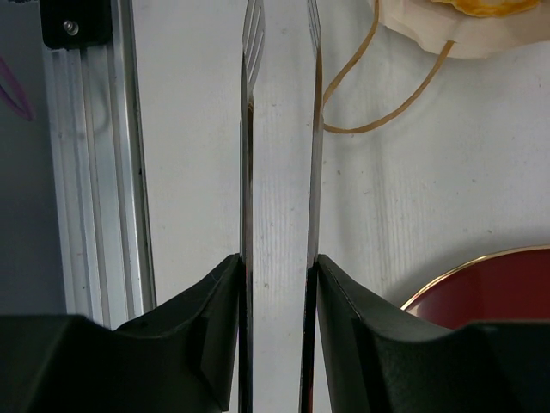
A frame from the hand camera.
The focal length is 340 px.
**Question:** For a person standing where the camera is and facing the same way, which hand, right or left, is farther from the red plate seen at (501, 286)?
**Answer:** left

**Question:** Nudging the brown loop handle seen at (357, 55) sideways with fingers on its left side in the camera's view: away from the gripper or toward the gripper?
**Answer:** away from the gripper

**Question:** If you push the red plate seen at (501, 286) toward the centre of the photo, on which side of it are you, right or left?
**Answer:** right

